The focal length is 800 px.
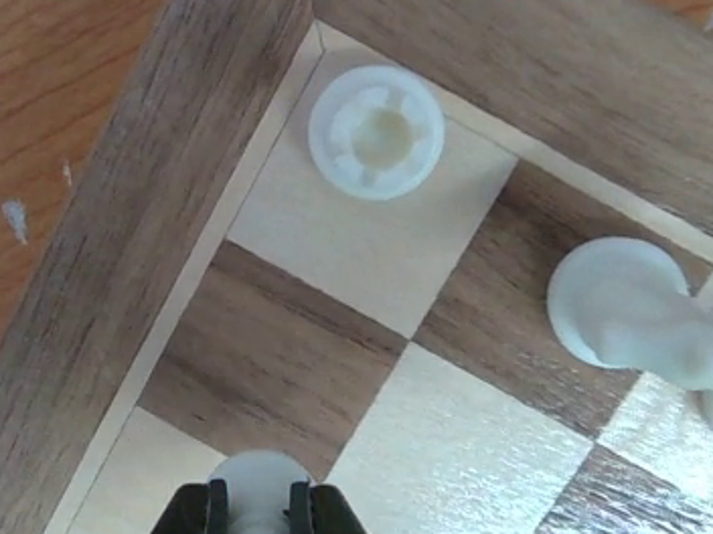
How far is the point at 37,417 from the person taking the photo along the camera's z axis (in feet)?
0.388

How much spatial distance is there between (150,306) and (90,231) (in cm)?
1.4

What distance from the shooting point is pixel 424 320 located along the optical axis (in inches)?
4.55

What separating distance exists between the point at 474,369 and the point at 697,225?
0.036m

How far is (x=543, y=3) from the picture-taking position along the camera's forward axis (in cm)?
10.7

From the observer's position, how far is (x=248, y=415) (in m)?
0.118

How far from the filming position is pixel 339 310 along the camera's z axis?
0.378 ft

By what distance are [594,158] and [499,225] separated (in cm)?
1.5

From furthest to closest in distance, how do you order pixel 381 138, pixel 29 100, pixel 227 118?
pixel 29 100, pixel 227 118, pixel 381 138

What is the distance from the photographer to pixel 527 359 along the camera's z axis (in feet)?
0.383

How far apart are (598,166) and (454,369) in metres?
0.034

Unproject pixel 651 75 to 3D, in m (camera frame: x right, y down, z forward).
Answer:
(0.038, -0.025, 0.109)

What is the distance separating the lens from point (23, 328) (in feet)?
0.379

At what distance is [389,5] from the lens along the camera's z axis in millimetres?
107

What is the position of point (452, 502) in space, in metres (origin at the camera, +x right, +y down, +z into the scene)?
(0.014, 0.035, 0.121)

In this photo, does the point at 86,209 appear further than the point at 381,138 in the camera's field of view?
Yes

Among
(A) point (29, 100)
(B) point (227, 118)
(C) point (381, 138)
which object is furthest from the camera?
(A) point (29, 100)

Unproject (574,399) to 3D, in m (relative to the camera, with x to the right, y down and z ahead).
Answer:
(0.031, 0.019, 0.118)

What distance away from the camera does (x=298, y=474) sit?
0.099 meters

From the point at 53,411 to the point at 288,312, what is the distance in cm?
4.0

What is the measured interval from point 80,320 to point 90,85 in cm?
4.4

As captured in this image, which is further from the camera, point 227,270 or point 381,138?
point 227,270

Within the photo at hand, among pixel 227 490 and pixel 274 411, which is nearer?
pixel 227 490
